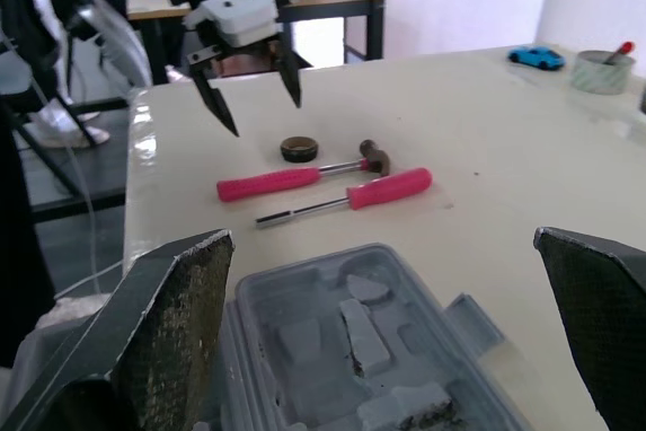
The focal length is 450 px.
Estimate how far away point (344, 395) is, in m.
0.248
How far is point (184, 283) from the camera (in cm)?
7.3
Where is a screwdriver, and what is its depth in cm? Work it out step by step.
Location: (394, 187)
Edges: (256, 225), (431, 177)
Apparent span = √((431 − 256)² + (225 − 177)²) = 181 px
Physical span ≈ 16.7 cm
Distance from the camera = focal length × physical span ÷ apparent span = 450 × 16.7 ÷ 181 = 41.5 cm
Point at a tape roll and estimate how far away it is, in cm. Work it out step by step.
Location: (299, 148)
Edges: (281, 149), (317, 149)
Apparent span = 317 − 281 = 36 px
Physical span ≈ 3.9 cm
Distance from the camera = focal length × physical span ÷ apparent span = 450 × 3.9 ÷ 36 = 48.8 cm
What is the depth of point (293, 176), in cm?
43.6
